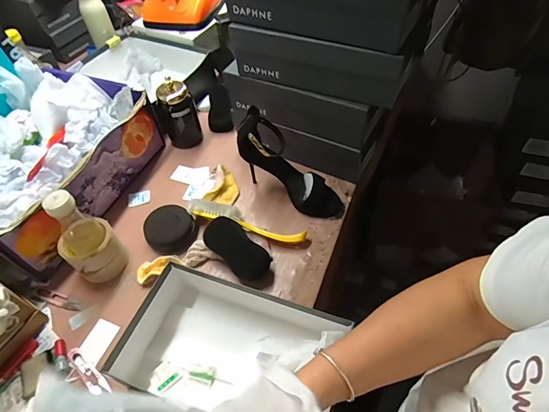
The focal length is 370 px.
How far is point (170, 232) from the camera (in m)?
0.674
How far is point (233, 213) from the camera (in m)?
0.665
